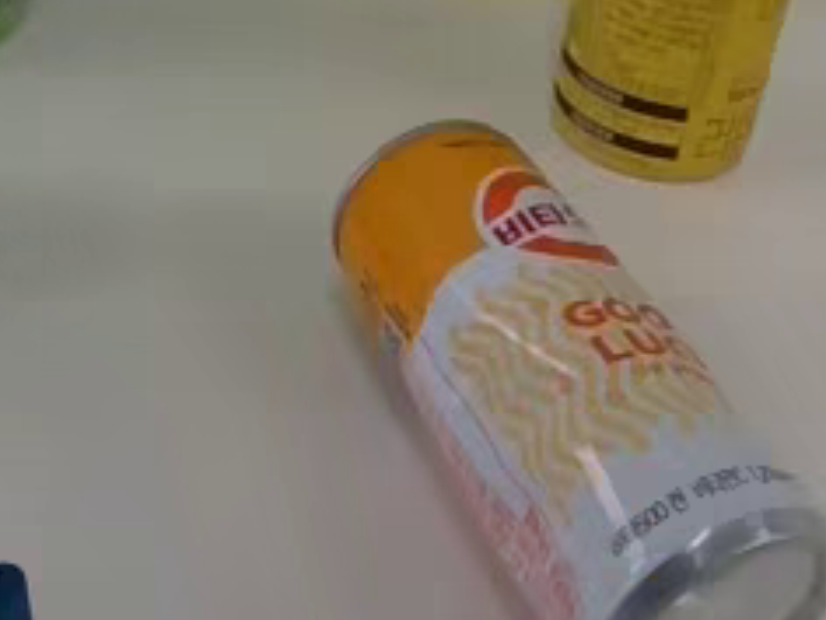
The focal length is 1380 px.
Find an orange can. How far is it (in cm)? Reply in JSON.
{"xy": [614, 481], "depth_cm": 23.9}
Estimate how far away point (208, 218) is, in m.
0.363
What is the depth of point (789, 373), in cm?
35.2
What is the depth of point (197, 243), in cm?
35.4
